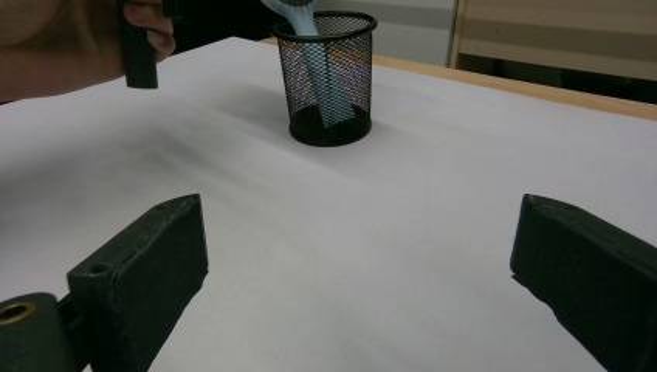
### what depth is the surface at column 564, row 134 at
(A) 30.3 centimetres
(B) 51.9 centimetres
A

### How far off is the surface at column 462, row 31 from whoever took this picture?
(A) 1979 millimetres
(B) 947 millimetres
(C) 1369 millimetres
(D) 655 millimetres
C

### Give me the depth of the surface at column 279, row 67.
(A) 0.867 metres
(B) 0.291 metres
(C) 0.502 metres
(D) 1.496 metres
C

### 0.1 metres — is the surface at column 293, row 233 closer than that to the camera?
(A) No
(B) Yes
A

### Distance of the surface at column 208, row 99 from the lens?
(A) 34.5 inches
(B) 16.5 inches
B

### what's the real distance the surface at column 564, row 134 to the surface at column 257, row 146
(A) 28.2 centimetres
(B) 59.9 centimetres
A

